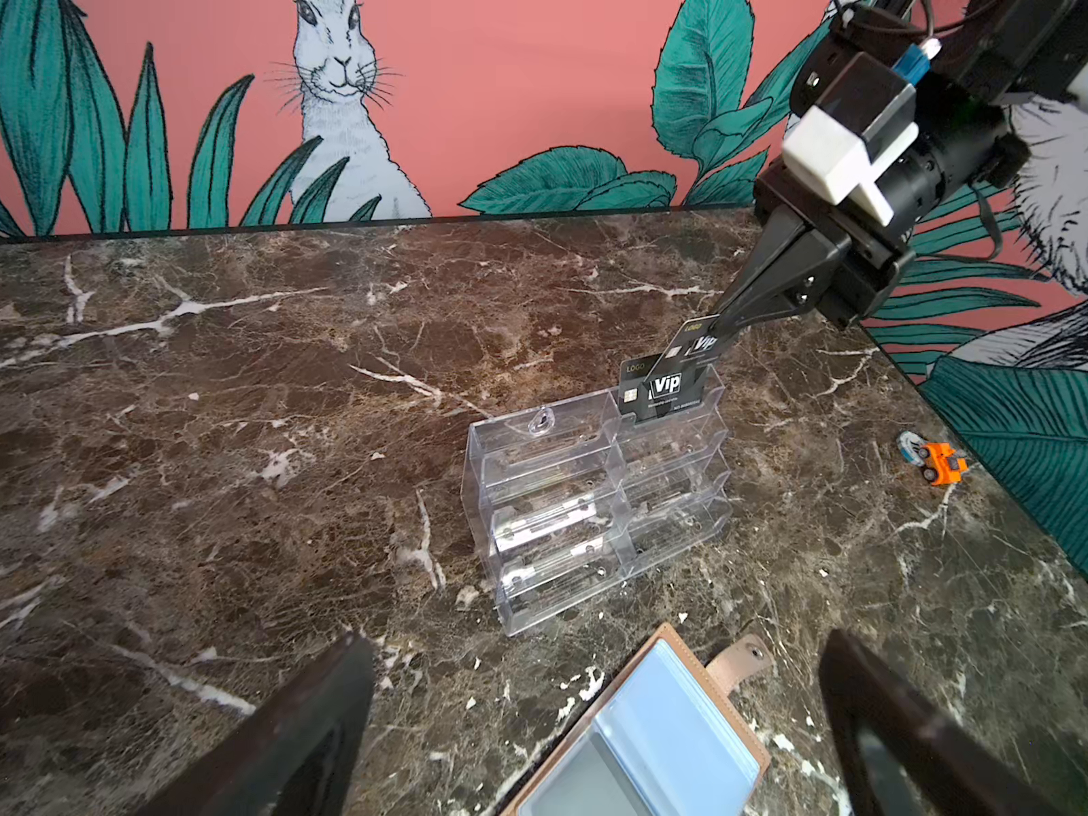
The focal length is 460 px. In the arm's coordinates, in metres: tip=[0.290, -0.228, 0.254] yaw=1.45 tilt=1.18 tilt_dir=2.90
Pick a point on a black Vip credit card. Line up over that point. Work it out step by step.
Black Vip credit card: at (693, 349)
Going straight down, the gripper lands at: (480, 749)
Offset right in the picture: about 0.104 m
Offset up in the picture: about 0.209 m
Picture right, in the arm's axes = (cos(yaw), sin(yaw)) = (cos(1.45), sin(1.45)) = (0.121, 0.993)
Picture up, in the arm's axes = (-sin(yaw), cos(yaw)) = (-0.993, 0.121)
Move = offset right * picture right + offset up * picture up = 0.104 * (0.121, 0.993) + 0.209 * (-0.993, 0.121) = (-0.195, 0.129) m
Target = tip + move = (0.290, -0.228) + (-0.195, 0.129) = (0.095, -0.099) m
Distance to move = sqrt((-0.195)^2 + 0.129^2) = 0.234 m
Lined up before moving (within 0.02 m)? 0.234 >= 0.02, so no
